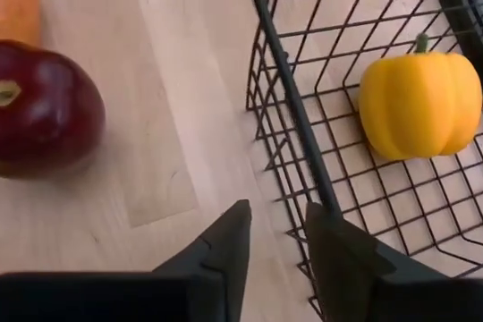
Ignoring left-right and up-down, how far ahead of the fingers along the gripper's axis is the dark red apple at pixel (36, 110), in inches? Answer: Still 1.3 inches.
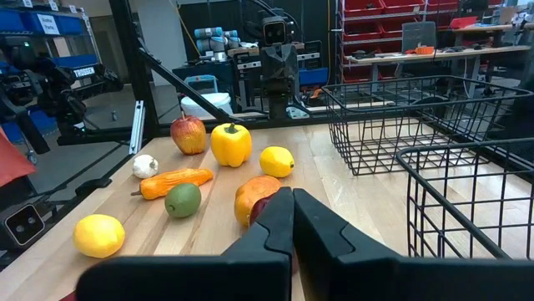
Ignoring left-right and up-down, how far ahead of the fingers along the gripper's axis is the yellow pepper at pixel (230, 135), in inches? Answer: Still 15.3 inches.
